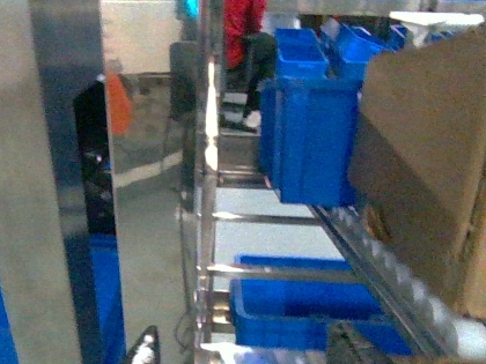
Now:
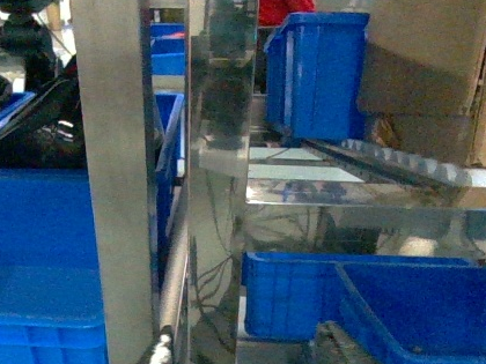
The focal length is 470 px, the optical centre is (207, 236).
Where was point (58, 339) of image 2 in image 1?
out of view
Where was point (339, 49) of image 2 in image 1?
[329, 115]
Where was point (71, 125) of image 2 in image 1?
hidden
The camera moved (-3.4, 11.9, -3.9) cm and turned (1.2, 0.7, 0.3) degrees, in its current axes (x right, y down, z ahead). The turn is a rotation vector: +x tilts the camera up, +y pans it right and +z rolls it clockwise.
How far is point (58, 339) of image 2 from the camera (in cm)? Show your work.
Same point in image 1: out of view, so can't triangulate
Depth by eye ~ 43.0 cm
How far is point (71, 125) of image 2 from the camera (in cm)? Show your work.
Same point in image 1: hidden, so can't triangulate
Depth by eye ~ 83.1 cm
